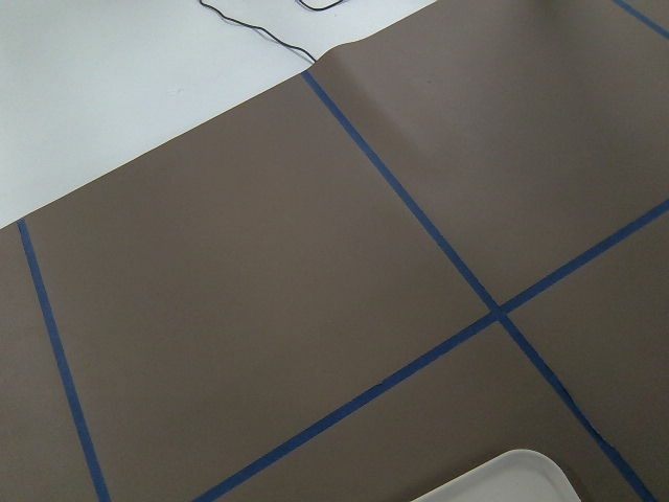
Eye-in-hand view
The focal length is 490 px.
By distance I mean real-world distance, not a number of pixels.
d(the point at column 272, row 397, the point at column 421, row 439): 143 millimeters.
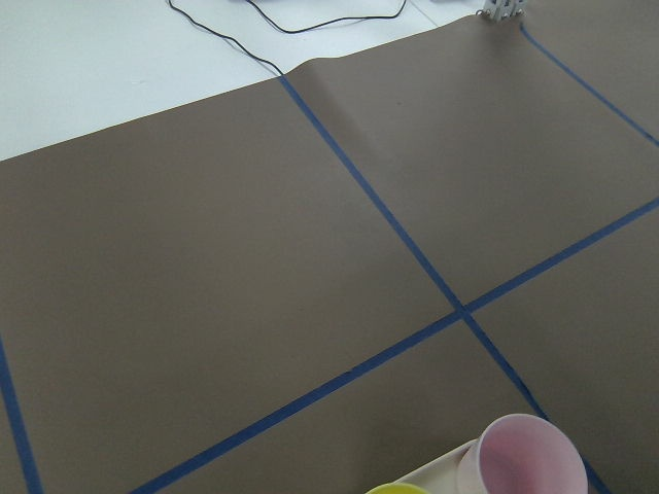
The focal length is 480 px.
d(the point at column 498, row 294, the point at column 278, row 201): 259 millimeters.
